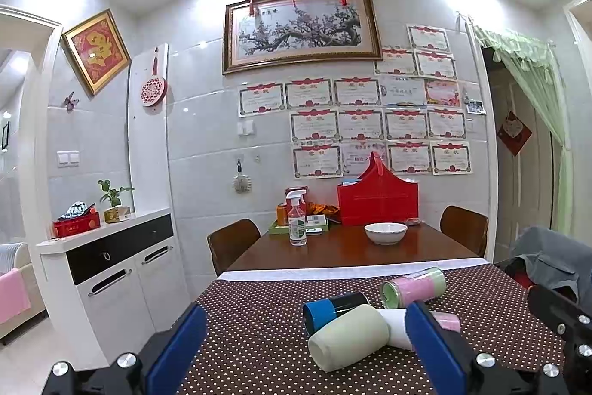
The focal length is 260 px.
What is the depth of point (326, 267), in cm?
78.8
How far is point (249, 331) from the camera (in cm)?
47.8
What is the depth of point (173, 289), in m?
1.56
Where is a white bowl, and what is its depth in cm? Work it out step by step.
Position in the image: (382, 232)
Endpoints: (366, 233), (405, 233)
Size in the image = 405 - 366 = 39 px
Actual size ≈ 14.8 cm
Distance = focal length · actual size / size in the image = 260 · 14.8 / 39 = 98.7 cm
